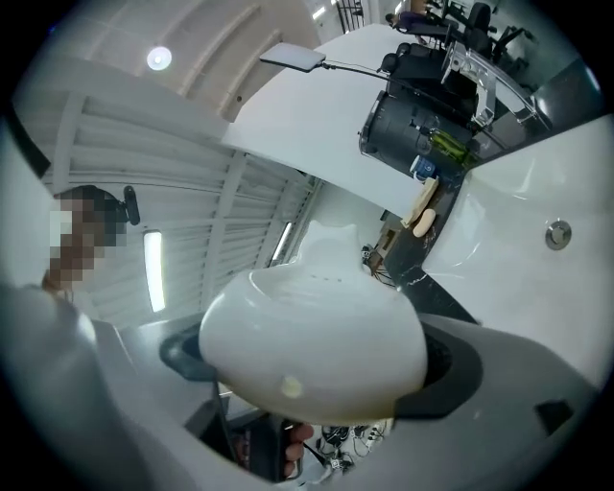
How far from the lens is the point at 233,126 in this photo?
121.3 cm

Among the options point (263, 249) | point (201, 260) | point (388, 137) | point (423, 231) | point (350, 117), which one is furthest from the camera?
point (263, 249)

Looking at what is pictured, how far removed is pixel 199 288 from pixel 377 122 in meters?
3.688

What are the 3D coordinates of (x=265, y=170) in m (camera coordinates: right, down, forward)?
(-0.829, -1.396, 2.575)

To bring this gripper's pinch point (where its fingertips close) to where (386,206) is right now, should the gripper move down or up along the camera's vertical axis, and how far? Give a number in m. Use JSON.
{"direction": "up", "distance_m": 0.322}

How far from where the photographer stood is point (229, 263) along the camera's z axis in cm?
314.8

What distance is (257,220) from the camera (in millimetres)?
3260

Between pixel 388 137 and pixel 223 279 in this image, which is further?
pixel 223 279

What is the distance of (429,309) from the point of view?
0.214 m

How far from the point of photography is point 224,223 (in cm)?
211.7

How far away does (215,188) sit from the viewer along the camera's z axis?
1.844 m

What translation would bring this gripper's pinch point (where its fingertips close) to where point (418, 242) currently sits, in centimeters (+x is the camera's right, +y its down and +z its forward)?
(35.9, -5.3, 28.9)

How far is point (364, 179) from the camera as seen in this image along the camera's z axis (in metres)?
0.984

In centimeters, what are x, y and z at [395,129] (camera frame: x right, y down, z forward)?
(71.4, -91.8, 89.7)

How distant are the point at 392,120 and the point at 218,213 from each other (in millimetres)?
2483

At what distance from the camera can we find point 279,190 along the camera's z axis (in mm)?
3419

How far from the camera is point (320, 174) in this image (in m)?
1.073

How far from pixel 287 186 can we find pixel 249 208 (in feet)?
4.018

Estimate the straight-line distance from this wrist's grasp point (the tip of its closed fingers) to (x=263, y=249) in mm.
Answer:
4347

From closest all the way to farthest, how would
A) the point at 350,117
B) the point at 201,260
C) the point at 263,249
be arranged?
the point at 350,117, the point at 201,260, the point at 263,249

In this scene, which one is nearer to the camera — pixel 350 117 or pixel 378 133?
pixel 378 133

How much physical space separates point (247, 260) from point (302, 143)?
3451 mm

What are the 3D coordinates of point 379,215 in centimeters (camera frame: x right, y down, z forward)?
(229.9, -86.9, 435.5)

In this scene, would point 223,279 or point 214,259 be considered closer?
point 214,259

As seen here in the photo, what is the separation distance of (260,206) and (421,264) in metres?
3.213

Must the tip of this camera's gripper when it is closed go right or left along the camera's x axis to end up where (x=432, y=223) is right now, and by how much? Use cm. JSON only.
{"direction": "right", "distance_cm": 37.8}

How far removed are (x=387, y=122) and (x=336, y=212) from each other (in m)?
3.839
